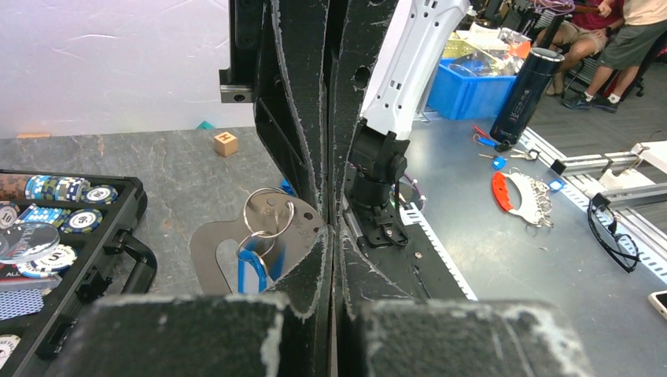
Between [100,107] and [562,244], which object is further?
[100,107]

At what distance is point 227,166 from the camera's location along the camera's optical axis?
0.613m

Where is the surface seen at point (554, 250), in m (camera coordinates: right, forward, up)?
(0.358, 0.562, -0.102)

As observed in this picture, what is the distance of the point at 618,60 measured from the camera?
308.9 centimetres

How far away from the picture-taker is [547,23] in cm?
331.7

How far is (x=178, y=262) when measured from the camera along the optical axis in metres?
0.449

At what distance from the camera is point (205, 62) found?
2.131ft

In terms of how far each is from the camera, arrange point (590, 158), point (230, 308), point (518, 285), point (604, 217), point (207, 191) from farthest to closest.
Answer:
1. point (590, 158)
2. point (604, 217)
3. point (207, 191)
4. point (518, 285)
5. point (230, 308)

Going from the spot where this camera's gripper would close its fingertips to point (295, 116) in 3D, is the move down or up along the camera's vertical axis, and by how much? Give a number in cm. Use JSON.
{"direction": "up", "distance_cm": 4.9}

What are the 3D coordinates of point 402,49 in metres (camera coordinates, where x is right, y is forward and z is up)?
(0.083, 0.442, 0.183)

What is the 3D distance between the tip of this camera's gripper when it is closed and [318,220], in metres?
0.012

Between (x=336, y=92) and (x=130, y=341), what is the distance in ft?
0.420

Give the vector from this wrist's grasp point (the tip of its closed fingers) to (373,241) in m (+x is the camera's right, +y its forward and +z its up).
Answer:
(0.054, 0.365, -0.060)

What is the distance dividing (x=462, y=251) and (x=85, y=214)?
52.4cm

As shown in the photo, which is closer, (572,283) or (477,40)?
(572,283)

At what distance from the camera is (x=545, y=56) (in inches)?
27.33

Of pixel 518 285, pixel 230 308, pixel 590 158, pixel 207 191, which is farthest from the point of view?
pixel 590 158

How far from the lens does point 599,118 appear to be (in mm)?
3134

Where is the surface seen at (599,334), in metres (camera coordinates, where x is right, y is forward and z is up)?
(0.352, 0.454, -0.195)

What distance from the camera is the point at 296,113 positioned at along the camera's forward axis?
0.143 meters

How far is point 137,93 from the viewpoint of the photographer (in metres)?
0.647

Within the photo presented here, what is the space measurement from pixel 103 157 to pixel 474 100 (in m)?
0.803

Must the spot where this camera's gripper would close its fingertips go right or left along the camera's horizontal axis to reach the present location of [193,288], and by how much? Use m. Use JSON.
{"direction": "left", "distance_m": 0.181}

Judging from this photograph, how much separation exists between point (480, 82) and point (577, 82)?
3.788 meters

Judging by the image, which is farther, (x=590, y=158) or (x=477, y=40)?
(x=477, y=40)

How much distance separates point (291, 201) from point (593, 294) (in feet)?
1.804

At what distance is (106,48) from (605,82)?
4158 millimetres
